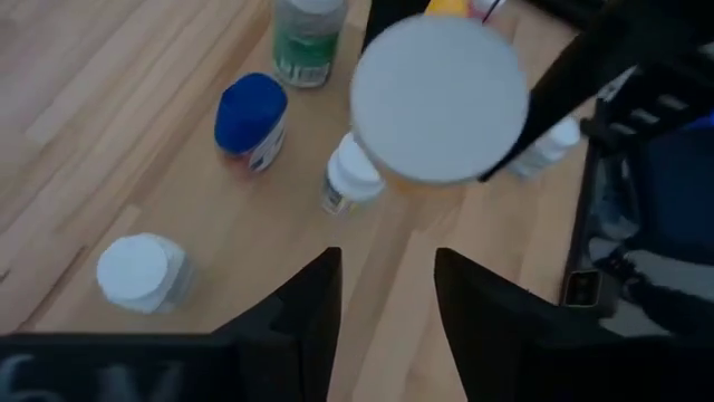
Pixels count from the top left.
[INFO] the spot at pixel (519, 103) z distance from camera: 92 millimetres
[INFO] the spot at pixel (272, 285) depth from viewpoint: 312 millimetres
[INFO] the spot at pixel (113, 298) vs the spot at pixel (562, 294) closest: the spot at pixel (113, 298)
